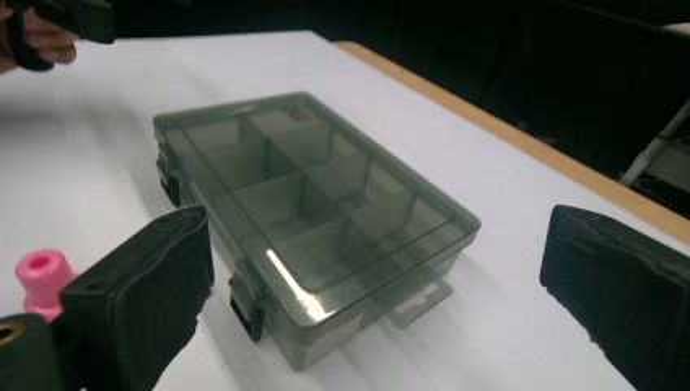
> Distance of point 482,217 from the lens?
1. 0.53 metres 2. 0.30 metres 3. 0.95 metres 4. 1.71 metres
2.
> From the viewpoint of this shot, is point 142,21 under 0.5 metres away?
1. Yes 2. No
2.
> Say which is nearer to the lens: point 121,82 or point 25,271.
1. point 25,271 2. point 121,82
1.
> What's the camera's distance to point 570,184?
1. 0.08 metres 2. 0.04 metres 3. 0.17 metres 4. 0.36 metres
4.
